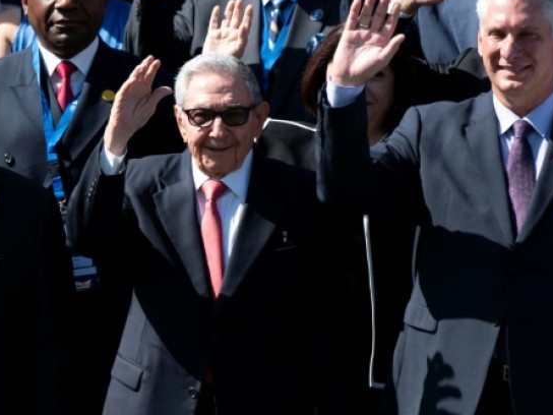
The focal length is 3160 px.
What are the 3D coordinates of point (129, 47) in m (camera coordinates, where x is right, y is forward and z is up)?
(-0.58, 12.54, 0.64)

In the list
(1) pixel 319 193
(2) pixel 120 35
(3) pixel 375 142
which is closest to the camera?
(1) pixel 319 193

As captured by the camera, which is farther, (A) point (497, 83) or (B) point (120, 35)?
(B) point (120, 35)

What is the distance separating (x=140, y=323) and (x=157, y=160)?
63 cm

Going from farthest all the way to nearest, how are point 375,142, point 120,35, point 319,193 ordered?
1. point 120,35
2. point 375,142
3. point 319,193

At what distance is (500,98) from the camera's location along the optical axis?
951 centimetres

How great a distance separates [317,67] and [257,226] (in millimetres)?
1150

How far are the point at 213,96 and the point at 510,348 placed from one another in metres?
1.36

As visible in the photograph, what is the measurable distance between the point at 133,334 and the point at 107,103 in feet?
4.97

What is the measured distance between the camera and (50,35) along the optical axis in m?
11.4

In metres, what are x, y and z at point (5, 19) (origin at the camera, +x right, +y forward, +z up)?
(-1.12, 13.01, 0.77)

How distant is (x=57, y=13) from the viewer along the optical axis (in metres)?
11.4

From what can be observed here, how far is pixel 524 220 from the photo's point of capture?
9.22 metres

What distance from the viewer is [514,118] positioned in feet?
31.1

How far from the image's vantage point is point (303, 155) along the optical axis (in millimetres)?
10957

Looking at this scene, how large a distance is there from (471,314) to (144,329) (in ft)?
3.83

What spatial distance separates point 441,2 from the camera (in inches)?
479

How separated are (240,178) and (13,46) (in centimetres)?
291

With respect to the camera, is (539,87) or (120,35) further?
(120,35)

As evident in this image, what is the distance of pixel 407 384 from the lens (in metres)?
9.46

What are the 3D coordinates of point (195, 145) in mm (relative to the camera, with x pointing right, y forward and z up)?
(-253, 9888, 192)

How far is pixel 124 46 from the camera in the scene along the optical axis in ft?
42.2

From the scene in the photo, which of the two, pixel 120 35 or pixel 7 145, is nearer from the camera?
pixel 7 145
